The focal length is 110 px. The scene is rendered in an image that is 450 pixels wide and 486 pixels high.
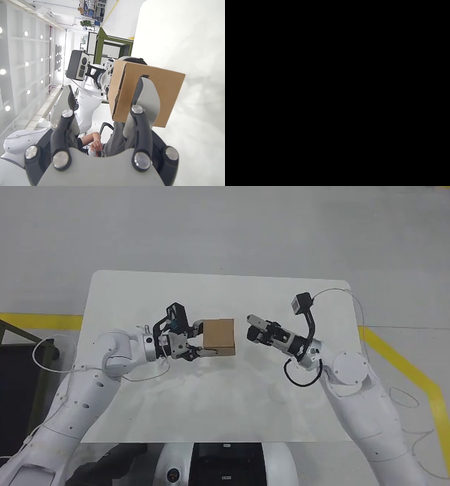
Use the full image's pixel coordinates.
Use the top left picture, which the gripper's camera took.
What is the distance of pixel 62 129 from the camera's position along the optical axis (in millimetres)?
74

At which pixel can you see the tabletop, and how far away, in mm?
[202, 38], 235 mm

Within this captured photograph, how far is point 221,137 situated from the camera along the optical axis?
0.201 metres

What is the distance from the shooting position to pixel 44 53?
450.4 centimetres

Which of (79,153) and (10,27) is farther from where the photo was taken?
(10,27)

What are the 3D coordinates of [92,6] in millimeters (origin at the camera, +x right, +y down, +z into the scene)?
(-619, -2740, 3103)

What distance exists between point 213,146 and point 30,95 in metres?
5.540

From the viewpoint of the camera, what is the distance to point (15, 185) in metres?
0.271

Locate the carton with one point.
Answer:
(166, 92)

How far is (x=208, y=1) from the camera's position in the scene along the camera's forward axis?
212 millimetres

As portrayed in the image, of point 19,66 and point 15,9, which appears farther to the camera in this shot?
point 19,66

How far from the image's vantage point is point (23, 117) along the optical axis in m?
4.125

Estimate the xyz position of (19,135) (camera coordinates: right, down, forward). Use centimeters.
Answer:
(-38.4, 17.6, 42.4)

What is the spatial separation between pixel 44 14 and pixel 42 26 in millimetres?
1181

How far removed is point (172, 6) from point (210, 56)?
8.92 inches

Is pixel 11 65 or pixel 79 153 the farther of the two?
pixel 11 65

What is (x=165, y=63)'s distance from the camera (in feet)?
1.145

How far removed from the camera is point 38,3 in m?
2.911

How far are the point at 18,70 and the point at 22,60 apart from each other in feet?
1.306
